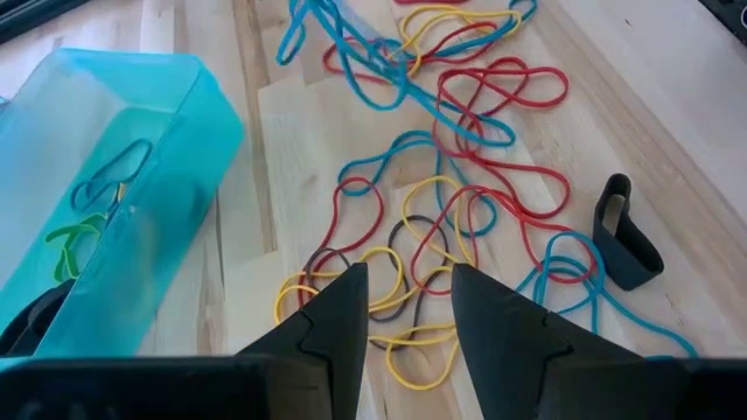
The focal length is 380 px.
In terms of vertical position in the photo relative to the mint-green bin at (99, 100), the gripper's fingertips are further down.
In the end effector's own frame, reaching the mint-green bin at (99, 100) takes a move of 28 cm left, 3 cm up and 28 cm forward.
